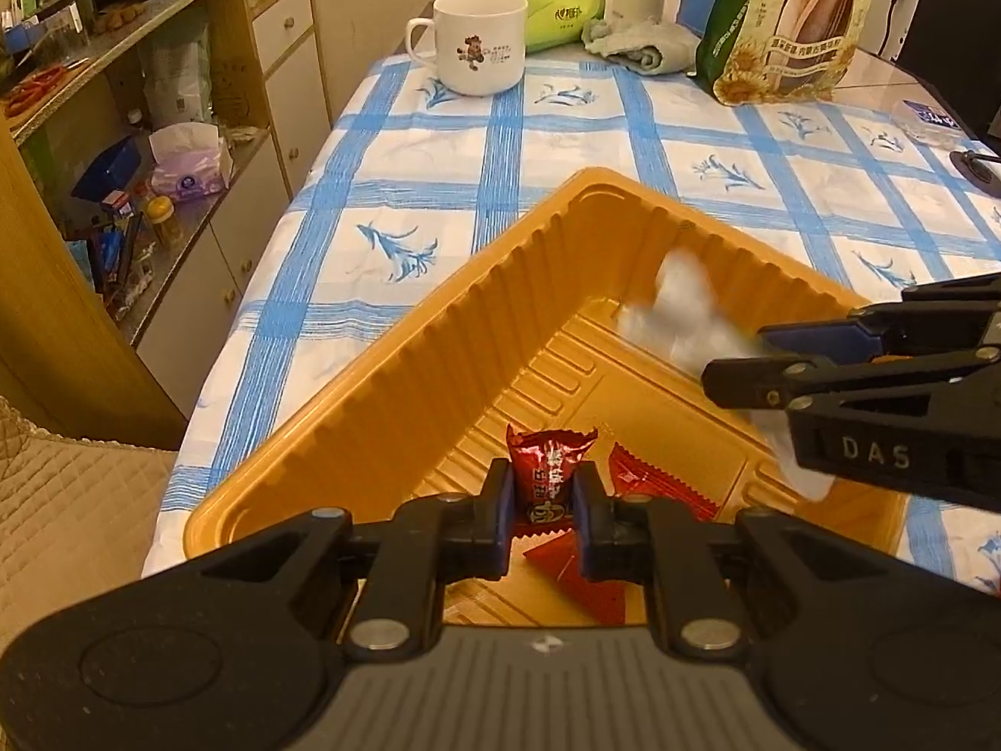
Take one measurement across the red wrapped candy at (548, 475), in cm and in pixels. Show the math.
Actual size ≈ 2.7 cm
Opposite edges: (545, 531), (552, 430)
Size in the image = √((552 - 545)² + (531 - 430)²) = 101 px
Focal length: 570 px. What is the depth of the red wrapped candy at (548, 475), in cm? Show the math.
Distance from the camera = focal length · actual size / size in the image = 570 · 2.7 / 101 = 15.2 cm
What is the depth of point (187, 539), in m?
0.154
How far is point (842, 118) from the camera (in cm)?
52.2
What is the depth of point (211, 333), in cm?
85.9
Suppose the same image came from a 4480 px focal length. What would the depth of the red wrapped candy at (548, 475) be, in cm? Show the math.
Distance from the camera = focal length · actual size / size in the image = 4480 · 2.7 / 101 = 119.8 cm
